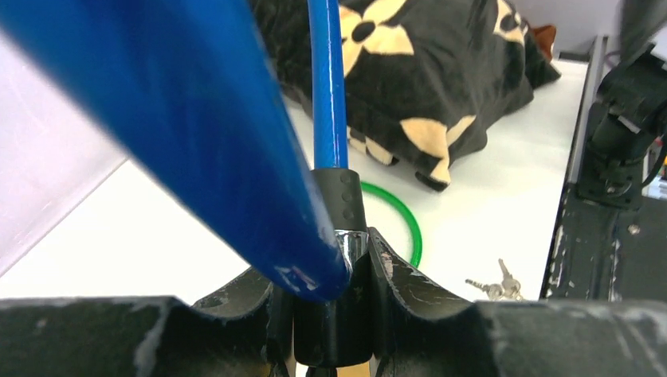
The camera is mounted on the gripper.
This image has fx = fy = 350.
Q: Judging from the image, how far is the spot at pixel (x=626, y=222) from the spot at pixel (x=95, y=227) (centimeters)? A rough figure will do.
A: 76cm
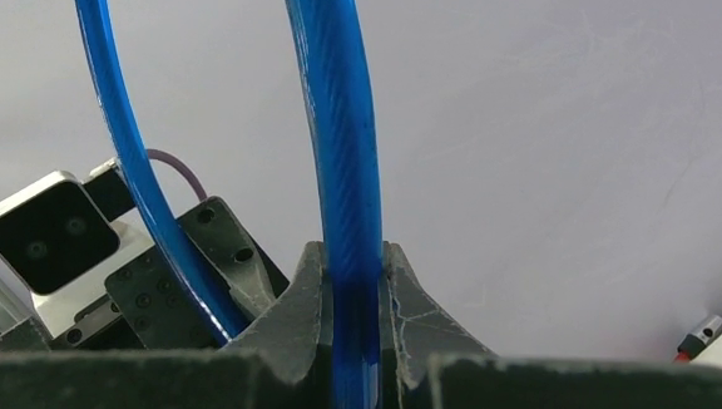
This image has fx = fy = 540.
Q: Judging from the image, how far is the spot at pixel (x=577, y=274) from the spot at pixel (x=697, y=39) (centimeters)? A rough figure will do.
A: 30cm
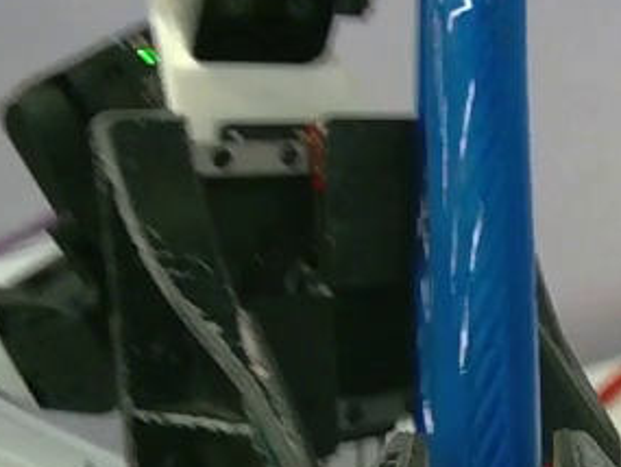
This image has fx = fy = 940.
Q: Judging from the image, how far is the spot at pixel (x=284, y=132) from the spot at pixel (x=552, y=79) (centimeters)? A rough figure will do.
A: 46cm
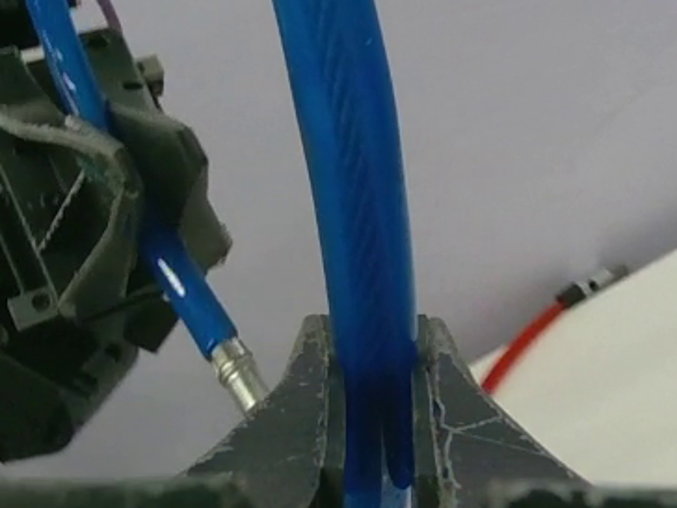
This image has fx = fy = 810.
Q: Judging from the image, how far is the spot at pixel (x=218, y=280) from the spot at pixel (x=252, y=203) (centimeters)? A rough figure will do.
A: 8cm
